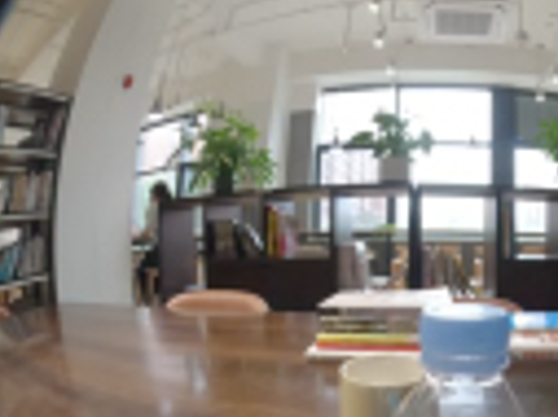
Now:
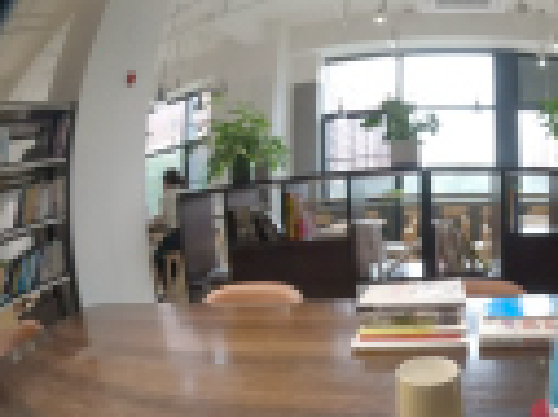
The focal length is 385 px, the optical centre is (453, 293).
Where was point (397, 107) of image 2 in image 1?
[391, 122]
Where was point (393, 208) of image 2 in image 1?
[384, 243]
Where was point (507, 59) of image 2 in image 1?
[504, 95]
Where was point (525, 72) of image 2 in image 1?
[522, 109]
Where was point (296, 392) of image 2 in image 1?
[222, 401]
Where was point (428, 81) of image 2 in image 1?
[425, 115]
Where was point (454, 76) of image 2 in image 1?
[451, 111]
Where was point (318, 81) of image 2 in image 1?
[315, 110]
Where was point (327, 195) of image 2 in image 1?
[317, 224]
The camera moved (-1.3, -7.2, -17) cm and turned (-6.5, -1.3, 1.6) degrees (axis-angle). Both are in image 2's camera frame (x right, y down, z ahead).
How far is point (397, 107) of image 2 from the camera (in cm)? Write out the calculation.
In image 1: (391, 122)
Lens distortion: too large to triangulate
Estimated depth ≈ 187.1 cm
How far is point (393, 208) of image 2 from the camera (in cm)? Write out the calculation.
In image 1: (384, 243)
Lens distortion: small
With the camera's turn undone = (384, 243) rotated by (6.5, 1.3, -1.6) degrees = (390, 200)
Parallax in y = 200 − 208 = -8 px, too small to triangulate
Estimated depth ≈ 631.4 cm
